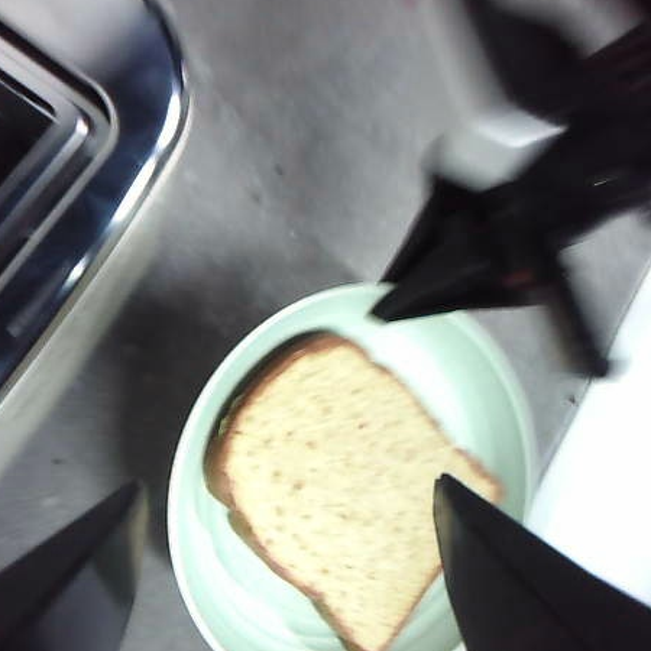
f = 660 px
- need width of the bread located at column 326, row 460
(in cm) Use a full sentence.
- The estimated width of the bread located at column 326, row 460 is 12.7 cm.
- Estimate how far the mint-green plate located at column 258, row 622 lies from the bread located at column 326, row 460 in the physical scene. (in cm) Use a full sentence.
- Measured point to point, the bread located at column 326, row 460 and the mint-green plate located at column 258, row 622 are 8.9 cm apart.
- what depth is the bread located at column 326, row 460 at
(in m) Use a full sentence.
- From the viewpoint of this photo, the bread located at column 326, row 460 is 0.302 m away.
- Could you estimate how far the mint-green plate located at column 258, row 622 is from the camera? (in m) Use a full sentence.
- The z-distance from the camera to the mint-green plate located at column 258, row 622 is 0.318 m.
